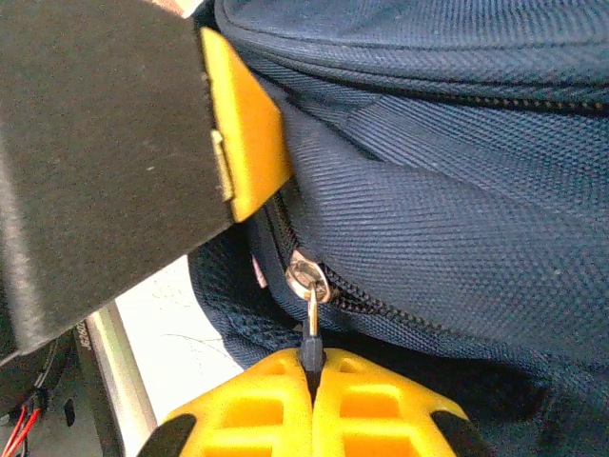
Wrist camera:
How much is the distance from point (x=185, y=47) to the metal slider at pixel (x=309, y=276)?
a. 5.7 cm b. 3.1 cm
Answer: a
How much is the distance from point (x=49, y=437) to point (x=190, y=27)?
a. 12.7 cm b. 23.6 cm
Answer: b
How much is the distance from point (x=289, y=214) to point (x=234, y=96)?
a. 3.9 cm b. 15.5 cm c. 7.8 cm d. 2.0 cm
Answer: a
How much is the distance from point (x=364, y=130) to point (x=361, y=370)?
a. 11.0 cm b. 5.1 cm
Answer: b
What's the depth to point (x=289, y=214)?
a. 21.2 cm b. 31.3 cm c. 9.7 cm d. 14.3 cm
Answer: c
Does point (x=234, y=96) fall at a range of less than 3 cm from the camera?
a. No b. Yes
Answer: a
